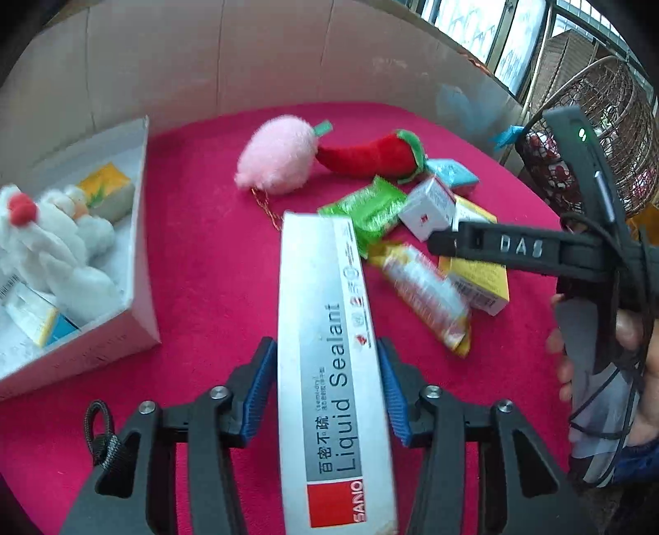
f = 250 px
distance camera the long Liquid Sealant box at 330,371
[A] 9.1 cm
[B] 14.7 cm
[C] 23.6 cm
[A] 9.1 cm
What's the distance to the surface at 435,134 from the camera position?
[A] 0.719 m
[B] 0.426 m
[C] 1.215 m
[B] 0.426 m
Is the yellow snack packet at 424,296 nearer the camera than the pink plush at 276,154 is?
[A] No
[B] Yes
[B] Yes
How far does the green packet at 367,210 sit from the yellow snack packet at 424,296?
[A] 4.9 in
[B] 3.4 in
[B] 3.4 in
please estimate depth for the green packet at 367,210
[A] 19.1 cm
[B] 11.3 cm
[A] 19.1 cm
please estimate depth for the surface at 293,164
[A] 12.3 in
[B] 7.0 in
[B] 7.0 in
